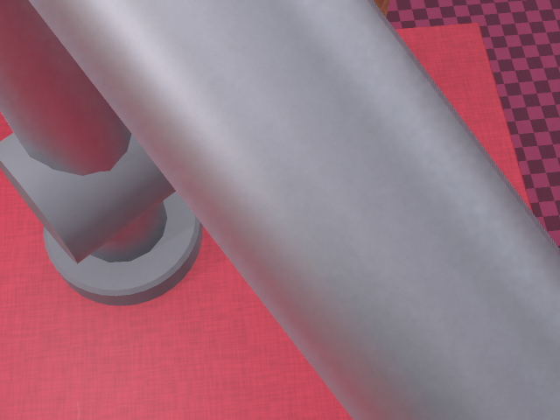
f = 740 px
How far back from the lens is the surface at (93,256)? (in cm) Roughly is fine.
67cm
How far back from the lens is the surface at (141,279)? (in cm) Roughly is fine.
66cm
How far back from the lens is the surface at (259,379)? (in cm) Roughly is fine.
65cm
